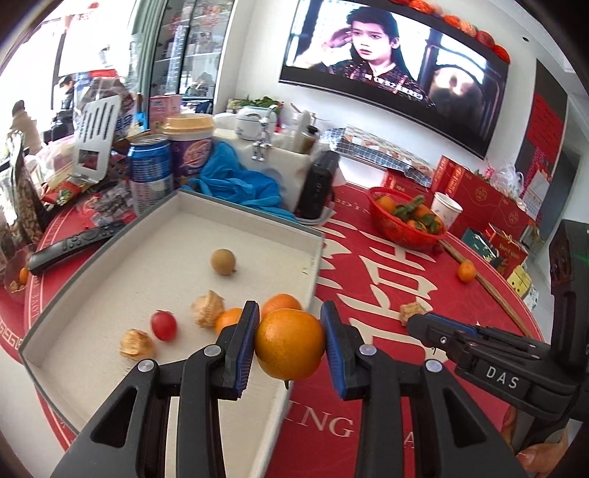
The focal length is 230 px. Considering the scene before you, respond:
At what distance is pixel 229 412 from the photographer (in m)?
0.128

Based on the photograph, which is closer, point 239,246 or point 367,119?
point 239,246

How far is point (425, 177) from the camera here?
1.383m

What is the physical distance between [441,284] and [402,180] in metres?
1.261

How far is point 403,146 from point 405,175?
0.400 meters

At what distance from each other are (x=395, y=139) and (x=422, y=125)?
0.273 m

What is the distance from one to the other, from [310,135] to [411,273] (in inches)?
9.78

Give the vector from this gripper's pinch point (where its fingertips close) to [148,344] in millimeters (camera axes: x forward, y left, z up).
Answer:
(4, 104, -35)

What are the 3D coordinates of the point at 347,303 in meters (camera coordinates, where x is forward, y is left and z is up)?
(0.238, -0.064, -0.058)

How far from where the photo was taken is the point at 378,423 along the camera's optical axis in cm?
4.4

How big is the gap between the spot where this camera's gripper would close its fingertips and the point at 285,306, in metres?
0.045

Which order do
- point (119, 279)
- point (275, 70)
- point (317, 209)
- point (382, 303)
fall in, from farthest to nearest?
point (275, 70) → point (317, 209) → point (382, 303) → point (119, 279)

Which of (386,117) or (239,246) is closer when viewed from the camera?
(239,246)

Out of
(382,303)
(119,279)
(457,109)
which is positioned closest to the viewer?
(119,279)

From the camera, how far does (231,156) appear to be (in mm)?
308

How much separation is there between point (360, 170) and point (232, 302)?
161.3cm

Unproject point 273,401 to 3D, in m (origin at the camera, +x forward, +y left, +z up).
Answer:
(0.142, 0.012, -0.113)

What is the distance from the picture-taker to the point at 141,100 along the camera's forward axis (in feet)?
4.462

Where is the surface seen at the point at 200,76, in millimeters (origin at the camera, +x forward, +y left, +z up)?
(1476, 805, 1587)

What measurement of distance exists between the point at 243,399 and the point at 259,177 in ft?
0.931

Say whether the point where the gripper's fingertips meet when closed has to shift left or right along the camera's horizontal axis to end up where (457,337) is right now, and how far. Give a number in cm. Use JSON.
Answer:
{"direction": "right", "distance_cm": 11.1}

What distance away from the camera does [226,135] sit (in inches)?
12.44

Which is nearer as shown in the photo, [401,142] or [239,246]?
[239,246]

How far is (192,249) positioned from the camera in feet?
0.806

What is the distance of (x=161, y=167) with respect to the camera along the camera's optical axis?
239mm

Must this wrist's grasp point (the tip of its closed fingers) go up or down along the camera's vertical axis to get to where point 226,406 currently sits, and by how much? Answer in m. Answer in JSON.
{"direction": "down", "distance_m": 0.077}

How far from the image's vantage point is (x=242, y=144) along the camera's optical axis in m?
0.306
